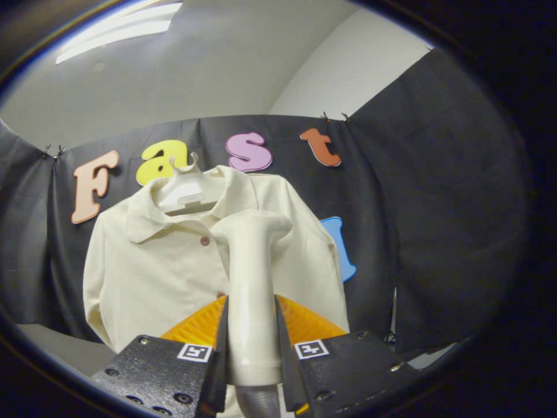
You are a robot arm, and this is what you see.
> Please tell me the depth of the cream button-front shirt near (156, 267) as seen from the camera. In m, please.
It's about 0.219m away.
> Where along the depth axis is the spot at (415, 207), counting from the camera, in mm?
It's 770mm away.
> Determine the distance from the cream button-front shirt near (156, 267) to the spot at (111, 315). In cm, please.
I'd say 13.3cm.
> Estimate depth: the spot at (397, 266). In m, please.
I'd say 0.771m.
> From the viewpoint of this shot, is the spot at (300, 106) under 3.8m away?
Yes.
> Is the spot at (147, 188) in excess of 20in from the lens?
No.
